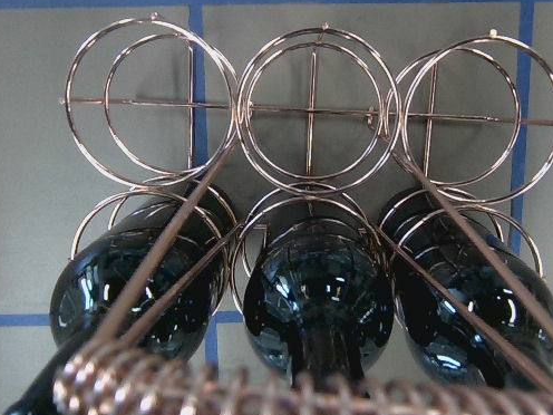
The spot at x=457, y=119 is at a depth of 37.1 centimetres.
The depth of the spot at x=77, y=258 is 24.1 centimetres.
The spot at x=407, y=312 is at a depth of 26.3 centimetres.
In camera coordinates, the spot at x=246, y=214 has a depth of 39.5 centimetres.
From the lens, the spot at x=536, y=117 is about 37.0 centimetres away.
